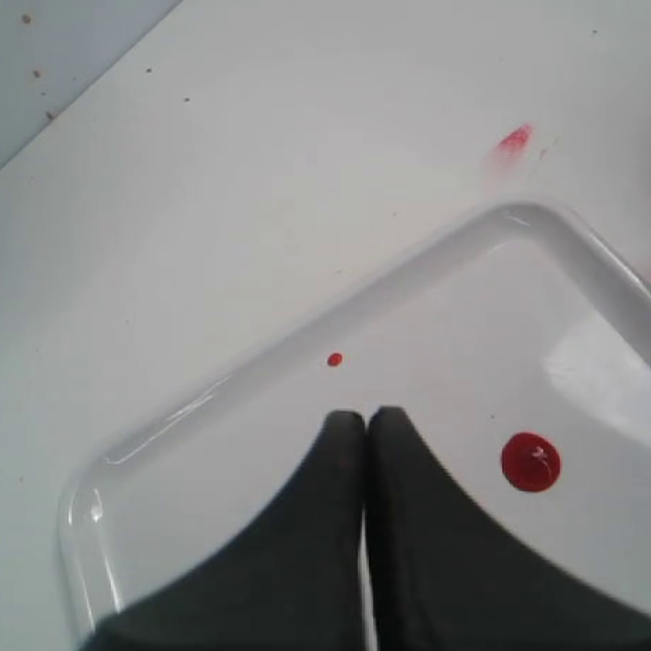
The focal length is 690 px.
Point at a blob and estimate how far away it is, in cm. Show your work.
Location: (531, 463)
Opposite edges: (530, 432), (530, 493)
Size in the image = 493 - 432 = 61 px
Physical size ≈ 2.2 cm
Distance = focal length × physical size / size in the image = 690 × 2.2 / 61 = 24.9 cm
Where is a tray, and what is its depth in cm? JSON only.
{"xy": [517, 215], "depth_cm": 31.5}
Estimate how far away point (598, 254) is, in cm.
29.2
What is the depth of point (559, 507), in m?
0.250
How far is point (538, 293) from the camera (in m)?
0.292
